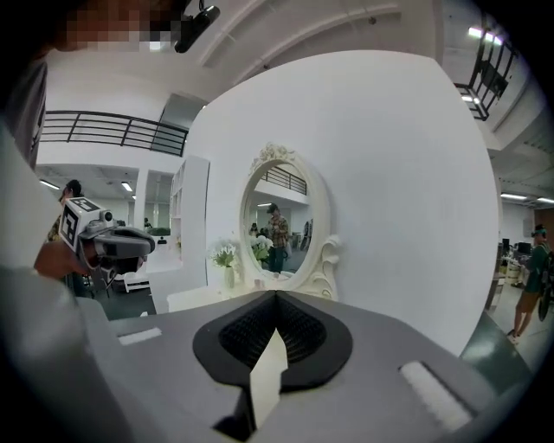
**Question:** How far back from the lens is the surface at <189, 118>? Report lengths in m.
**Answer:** 3.31 meters

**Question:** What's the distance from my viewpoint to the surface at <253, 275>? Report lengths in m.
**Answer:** 0.70 meters

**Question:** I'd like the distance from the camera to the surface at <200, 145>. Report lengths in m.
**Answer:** 1.66 meters

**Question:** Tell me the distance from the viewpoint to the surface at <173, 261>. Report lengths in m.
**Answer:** 1.26 meters

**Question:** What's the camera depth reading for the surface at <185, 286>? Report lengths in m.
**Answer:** 1.12 meters

